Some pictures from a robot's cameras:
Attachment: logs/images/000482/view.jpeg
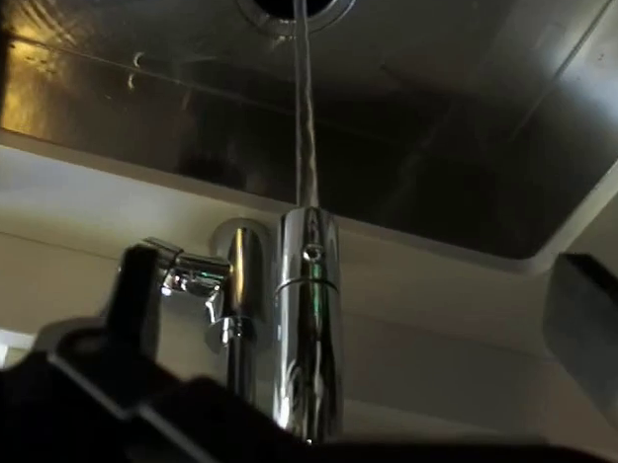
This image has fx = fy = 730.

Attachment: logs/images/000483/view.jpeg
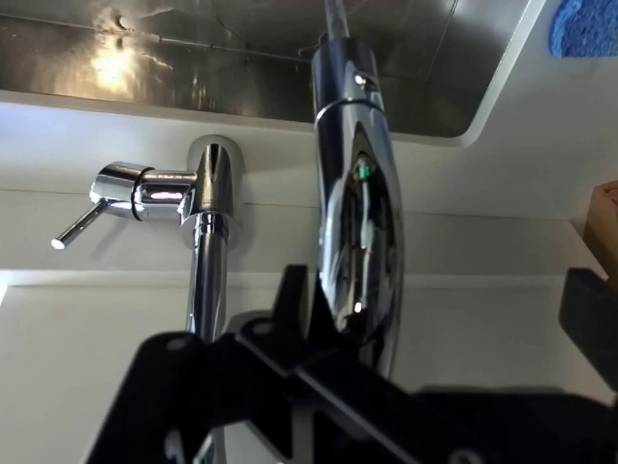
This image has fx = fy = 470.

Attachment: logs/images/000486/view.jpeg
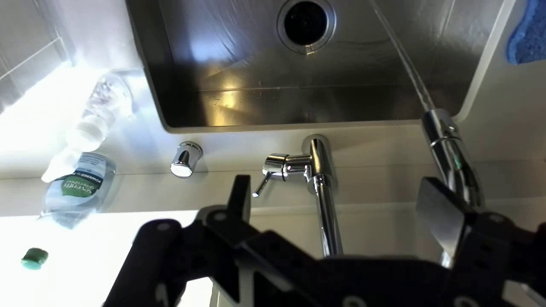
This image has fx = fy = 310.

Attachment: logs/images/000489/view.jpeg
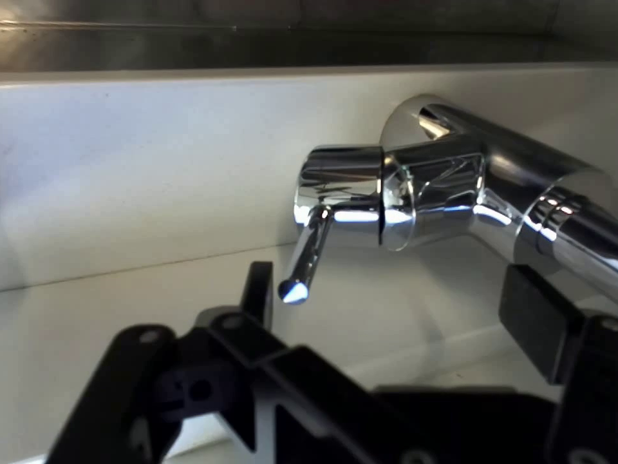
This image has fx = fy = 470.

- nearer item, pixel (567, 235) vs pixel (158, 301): pixel (567, 235)
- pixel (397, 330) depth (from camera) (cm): 22.9
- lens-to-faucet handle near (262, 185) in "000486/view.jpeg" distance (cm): 53.4
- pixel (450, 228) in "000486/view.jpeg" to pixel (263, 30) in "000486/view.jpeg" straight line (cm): 58.3
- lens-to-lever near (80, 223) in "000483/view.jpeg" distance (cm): 39.3
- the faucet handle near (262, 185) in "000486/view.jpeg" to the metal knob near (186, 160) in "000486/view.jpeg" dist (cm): 14.7
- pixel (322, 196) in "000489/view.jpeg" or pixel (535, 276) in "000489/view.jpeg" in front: pixel (535, 276) in "000489/view.jpeg"
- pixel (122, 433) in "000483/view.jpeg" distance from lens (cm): 8.4
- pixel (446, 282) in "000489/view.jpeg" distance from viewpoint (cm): 26.4
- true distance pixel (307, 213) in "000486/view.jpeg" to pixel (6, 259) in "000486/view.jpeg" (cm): 63.0
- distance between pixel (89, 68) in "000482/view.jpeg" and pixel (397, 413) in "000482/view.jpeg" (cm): 43.3
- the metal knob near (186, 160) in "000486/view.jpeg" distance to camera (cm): 56.4
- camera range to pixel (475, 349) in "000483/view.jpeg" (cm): 48.5
